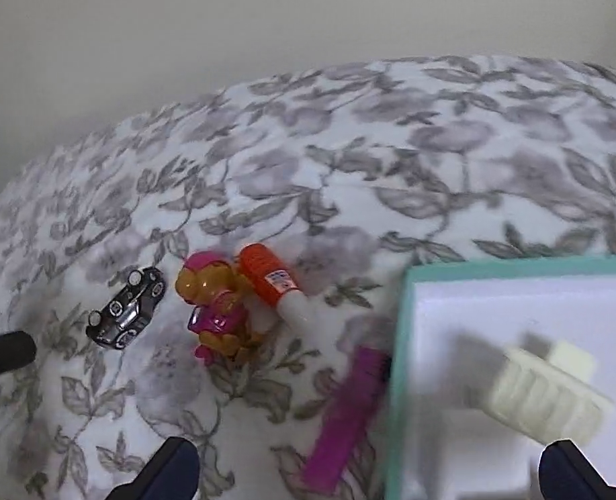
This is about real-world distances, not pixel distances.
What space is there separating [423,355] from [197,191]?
25.7cm

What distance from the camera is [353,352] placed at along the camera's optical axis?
0.225 meters

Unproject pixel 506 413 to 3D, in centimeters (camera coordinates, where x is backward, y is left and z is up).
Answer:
(-14.1, -7.8, -6.3)

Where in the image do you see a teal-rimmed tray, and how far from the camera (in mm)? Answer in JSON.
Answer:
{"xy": [393, 452], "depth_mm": 158}

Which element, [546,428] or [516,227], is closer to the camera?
[546,428]

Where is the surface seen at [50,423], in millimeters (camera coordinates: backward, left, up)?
(-270, 219, -129)

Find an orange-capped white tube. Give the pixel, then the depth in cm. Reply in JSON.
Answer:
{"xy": [274, 284], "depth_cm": 25.0}

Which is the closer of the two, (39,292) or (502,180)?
(502,180)

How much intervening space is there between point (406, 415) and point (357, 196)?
169 millimetres

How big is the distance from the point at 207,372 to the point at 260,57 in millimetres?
406

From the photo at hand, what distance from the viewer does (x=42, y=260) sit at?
42.7 cm

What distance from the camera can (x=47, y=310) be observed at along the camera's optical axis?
0.358 meters

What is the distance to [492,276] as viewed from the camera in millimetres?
203

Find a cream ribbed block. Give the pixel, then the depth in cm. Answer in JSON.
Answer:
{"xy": [549, 394], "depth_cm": 12.9}

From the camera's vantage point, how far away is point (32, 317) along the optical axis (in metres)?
0.365

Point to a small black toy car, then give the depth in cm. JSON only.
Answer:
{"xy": [126, 307], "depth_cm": 27.6}

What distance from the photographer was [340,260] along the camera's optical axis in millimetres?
269

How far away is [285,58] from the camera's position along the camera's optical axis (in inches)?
19.04

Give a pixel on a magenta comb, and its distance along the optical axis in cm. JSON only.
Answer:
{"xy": [341, 428], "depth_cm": 19.2}

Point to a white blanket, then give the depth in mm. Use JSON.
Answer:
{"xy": [250, 196], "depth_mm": 337}

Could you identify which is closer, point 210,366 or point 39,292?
point 210,366

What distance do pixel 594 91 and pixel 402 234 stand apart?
260 mm

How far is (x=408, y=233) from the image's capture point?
10.37 inches
